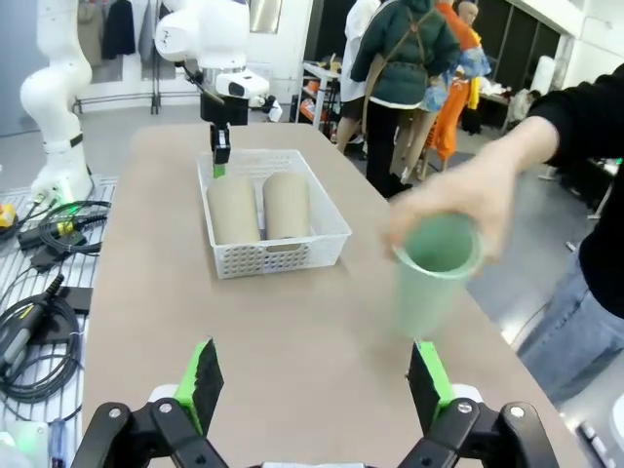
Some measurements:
camera proximity pixel (151,275) vs pixel (160,117): pixel (151,275)
camera proximity pixel (96,142) vs pixel (319,260): pixel (319,260)
camera proximity pixel (52,27) vs pixel (323,342): pixel (323,342)
